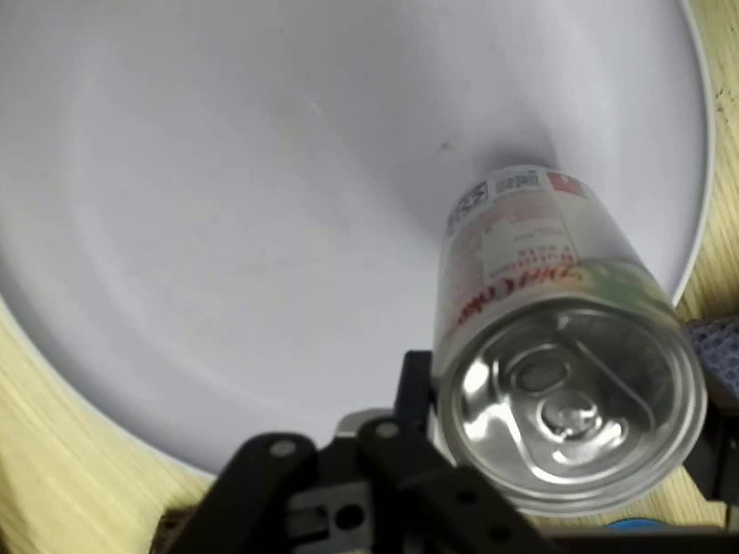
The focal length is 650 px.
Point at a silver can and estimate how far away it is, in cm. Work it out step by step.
Position in the image: (565, 364)
Endpoints: (436, 338), (690, 344)
Span in pixels = √((690 − 436)² + (344 − 338)²) = 254 px
Physical span ≈ 5.4 cm
Depth = focal length × physical span ÷ span in pixels = 650 × 5.4 ÷ 254 = 13.8 cm
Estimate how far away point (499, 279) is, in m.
0.15
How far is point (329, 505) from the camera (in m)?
0.11
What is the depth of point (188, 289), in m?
0.26
